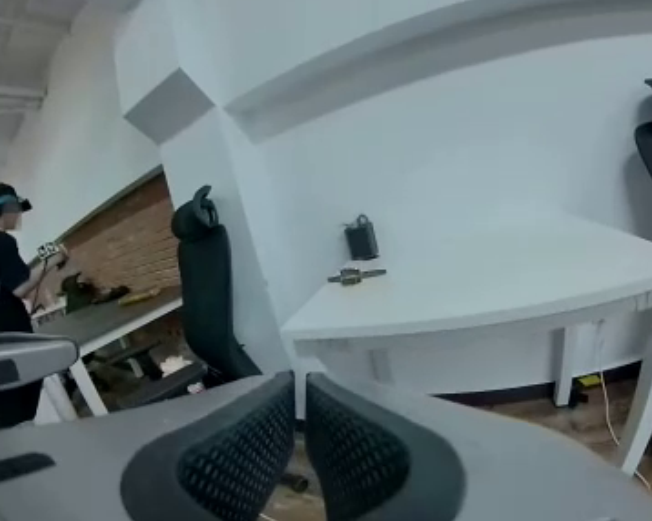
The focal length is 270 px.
Q: Depth of the point at (228, 101) from the viewer (inches)?
A: approx. 40.1 in
Q: What's the depth to the point at (328, 39) (inches)?
A: approx. 32.6 in
Q: Depth reading at the point at (164, 97) (inches)?
A: approx. 37.1 in
Q: Give me the range from the camera to the point at (541, 184). I need it in inches.
A: approx. 34.7 in
Q: What's the depth of the point at (463, 230) in this frame (inches)?
A: approx. 40.1 in
